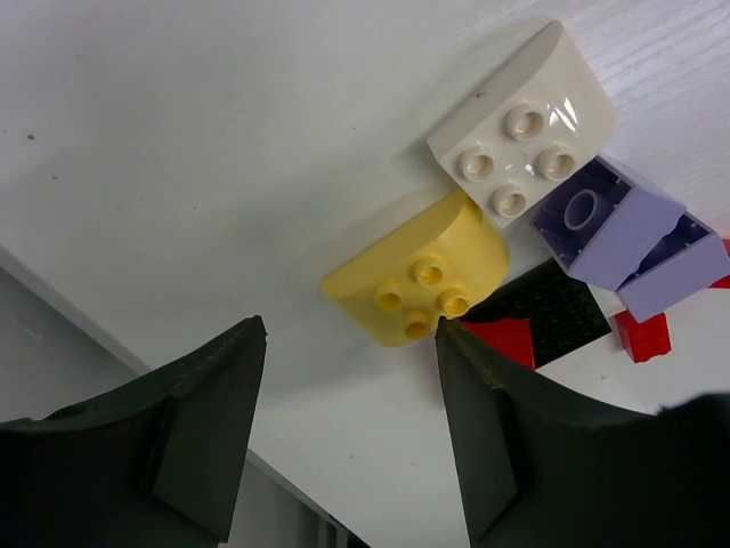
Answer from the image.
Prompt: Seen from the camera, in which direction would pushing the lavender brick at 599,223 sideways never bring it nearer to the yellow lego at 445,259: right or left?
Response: right

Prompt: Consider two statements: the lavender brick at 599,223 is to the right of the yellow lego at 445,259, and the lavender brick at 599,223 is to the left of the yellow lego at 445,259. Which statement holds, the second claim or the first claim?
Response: the first claim

